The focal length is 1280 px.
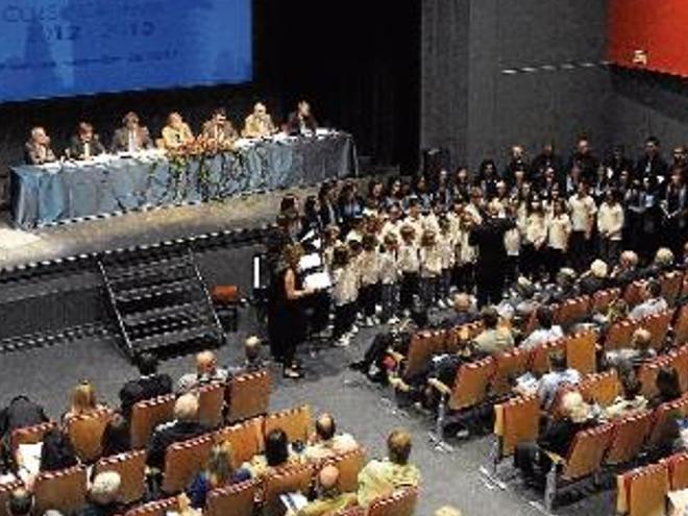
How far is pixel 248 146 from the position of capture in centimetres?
1576

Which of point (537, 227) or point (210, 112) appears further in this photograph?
point (210, 112)

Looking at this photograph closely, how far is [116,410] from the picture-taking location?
10.2m

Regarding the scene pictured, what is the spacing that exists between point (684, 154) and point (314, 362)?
5739 mm

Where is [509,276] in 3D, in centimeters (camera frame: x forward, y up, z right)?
(1468, -21, 189)

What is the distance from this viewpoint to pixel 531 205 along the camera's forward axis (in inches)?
555

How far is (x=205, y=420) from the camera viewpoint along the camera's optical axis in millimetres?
10240

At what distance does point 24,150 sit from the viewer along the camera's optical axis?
1670 centimetres

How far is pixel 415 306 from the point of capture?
1410 cm

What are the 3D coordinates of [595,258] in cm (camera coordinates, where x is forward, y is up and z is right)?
(1545, 0, 303)

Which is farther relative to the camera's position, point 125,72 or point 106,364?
point 125,72

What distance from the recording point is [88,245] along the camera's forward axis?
1419 cm

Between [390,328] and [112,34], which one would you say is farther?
[112,34]

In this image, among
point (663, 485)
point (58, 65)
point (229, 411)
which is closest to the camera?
point (663, 485)

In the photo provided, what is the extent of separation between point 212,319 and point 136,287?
0.89 metres

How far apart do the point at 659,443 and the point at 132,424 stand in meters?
4.00

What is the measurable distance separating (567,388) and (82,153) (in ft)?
24.9

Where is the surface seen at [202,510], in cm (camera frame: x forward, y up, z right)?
(823, -162, -91)

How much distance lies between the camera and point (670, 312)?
1174cm

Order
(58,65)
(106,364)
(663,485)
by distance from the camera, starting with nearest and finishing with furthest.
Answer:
(663,485) < (106,364) < (58,65)

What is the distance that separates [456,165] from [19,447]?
875 centimetres

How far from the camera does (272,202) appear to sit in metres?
15.8

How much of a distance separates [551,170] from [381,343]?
4.14 m
